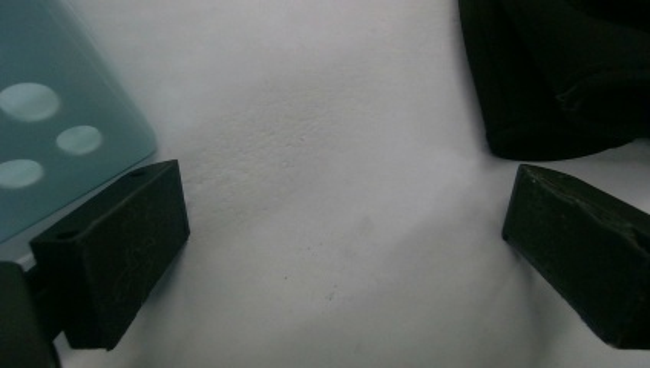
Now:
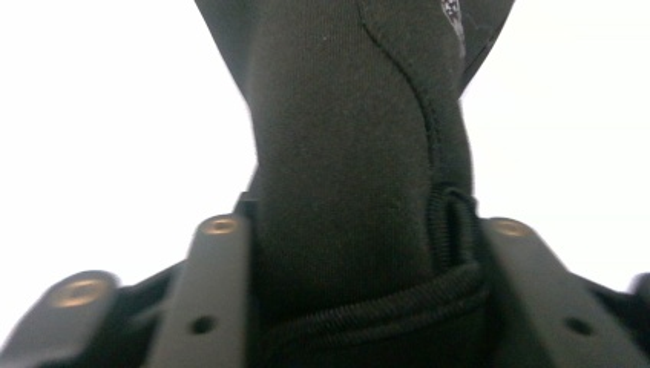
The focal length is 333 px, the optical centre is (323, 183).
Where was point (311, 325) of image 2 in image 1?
out of view
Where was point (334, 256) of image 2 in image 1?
out of view
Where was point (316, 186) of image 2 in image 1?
out of view
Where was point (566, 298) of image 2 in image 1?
on the gripper
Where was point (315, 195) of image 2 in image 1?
out of view
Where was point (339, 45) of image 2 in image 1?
out of view
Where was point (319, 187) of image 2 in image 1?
out of view
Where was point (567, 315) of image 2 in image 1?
on the gripper
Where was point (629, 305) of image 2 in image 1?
on the gripper
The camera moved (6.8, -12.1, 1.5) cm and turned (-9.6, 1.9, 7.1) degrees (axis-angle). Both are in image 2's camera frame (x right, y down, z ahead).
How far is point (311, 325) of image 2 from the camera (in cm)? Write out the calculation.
Match in image 1: out of view, so can't triangulate
Depth by eye ~ 6.8 cm
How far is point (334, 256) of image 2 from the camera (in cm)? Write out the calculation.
Match in image 1: out of view, so can't triangulate
Depth by eye ~ 7.2 cm
